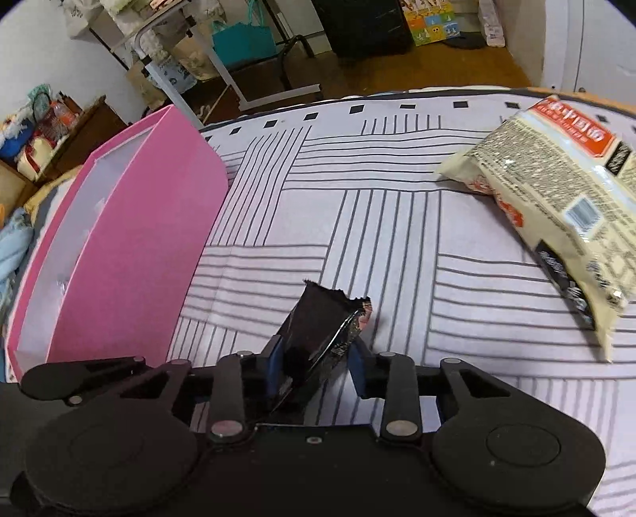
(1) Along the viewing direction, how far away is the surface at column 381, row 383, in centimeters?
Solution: 9.9cm
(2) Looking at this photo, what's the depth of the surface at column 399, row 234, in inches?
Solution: 7.7in
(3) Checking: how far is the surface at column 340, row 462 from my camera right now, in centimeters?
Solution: 4.9cm
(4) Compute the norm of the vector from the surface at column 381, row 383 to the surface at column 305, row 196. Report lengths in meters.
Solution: 0.181m
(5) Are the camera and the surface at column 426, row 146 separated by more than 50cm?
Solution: No
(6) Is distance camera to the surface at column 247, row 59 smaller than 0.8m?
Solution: No
